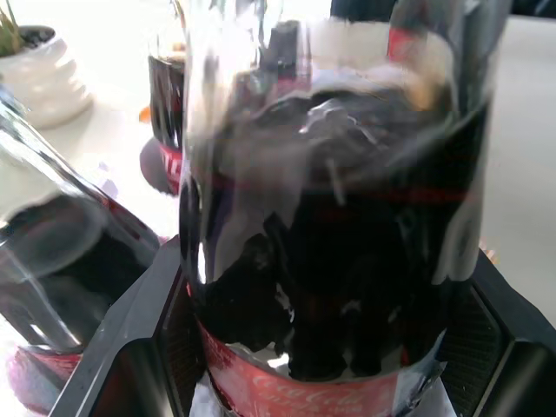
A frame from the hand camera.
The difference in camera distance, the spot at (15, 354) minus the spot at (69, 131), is -11 inches.
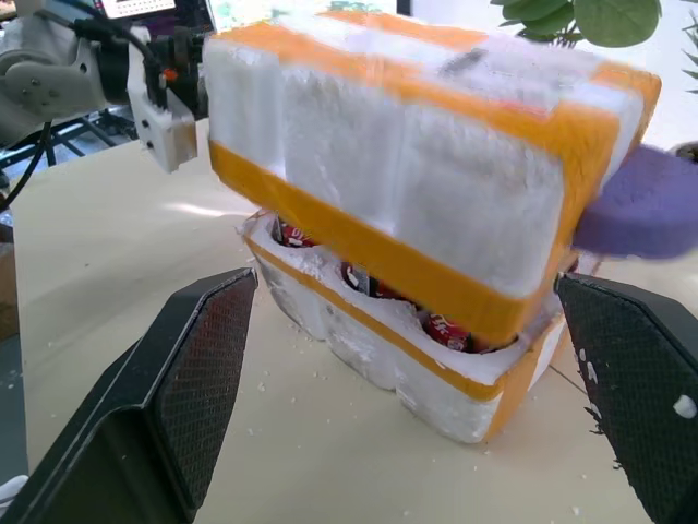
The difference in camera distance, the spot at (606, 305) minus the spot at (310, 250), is -11 inches.
